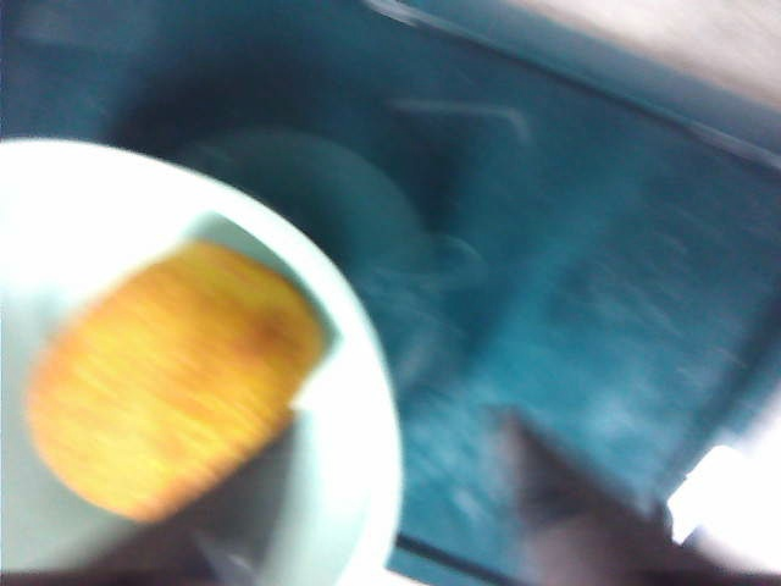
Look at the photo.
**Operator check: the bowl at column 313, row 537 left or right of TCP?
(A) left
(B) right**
A

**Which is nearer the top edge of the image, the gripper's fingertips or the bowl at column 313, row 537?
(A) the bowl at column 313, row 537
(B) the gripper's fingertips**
B

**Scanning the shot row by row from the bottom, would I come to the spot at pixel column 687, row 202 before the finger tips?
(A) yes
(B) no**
B

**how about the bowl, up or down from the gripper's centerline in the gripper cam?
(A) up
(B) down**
B

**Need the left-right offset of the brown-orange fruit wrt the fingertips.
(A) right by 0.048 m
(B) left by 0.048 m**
B

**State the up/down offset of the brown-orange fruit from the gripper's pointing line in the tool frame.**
up by 0.015 m

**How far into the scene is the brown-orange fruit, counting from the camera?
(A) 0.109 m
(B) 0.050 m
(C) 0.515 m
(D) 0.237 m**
A

